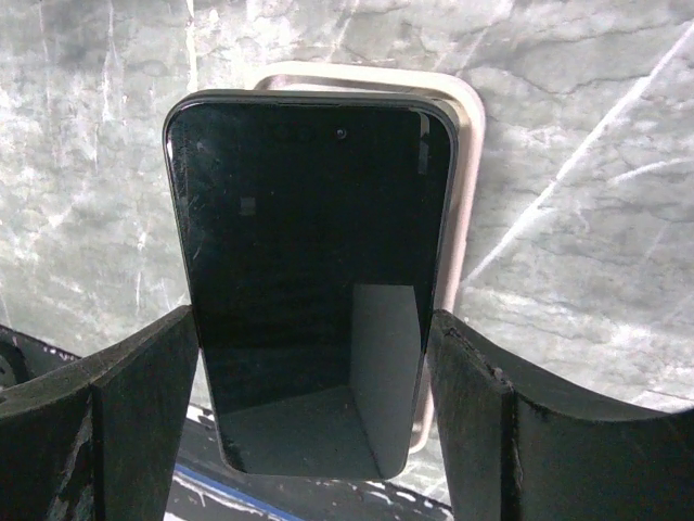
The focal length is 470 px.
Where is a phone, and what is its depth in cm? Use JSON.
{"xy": [310, 173], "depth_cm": 11.6}
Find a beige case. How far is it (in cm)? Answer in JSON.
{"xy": [288, 75], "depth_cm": 15.2}
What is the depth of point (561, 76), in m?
0.126
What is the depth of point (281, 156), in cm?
11.5
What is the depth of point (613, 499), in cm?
5.6
